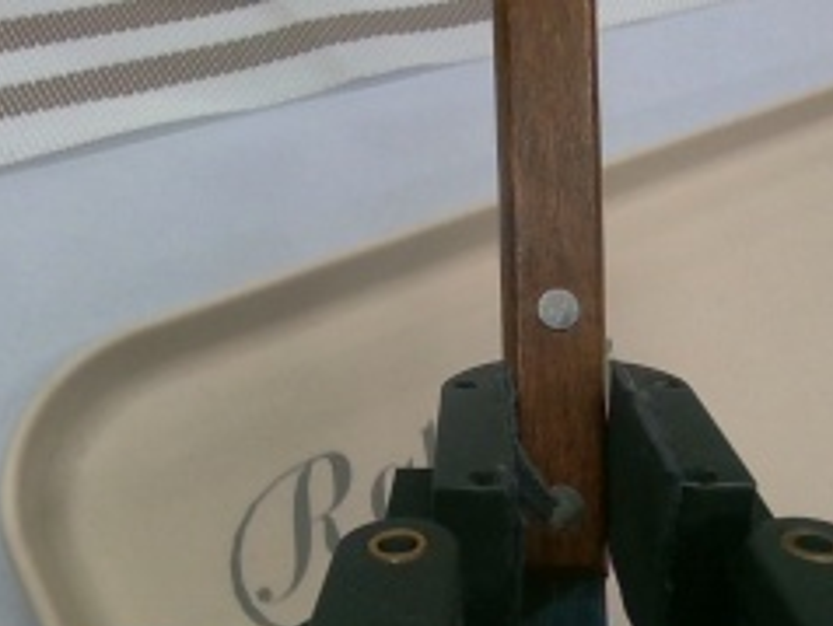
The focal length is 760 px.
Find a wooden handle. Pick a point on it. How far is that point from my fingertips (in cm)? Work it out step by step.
Where the fingertips would meet: at (551, 433), depth: about 11.2 cm
Wooden handle: at (572, 428), depth: about 10.2 cm
Forward = object depth - fingertip depth = 10.2 - 11.2 = -1.0 cm
Right of the fingertips: about 0.2 cm
Down from the fingertips: about -0.1 cm
Straight-line distance = sqrt(forward^2 + right^2 + down^2) = sqrt((-1.0)^2 + 0.2^2 + (-0.1)^2) = 1.0 cm
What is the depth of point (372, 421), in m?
0.161
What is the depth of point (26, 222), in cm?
16.8
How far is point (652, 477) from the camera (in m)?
0.084
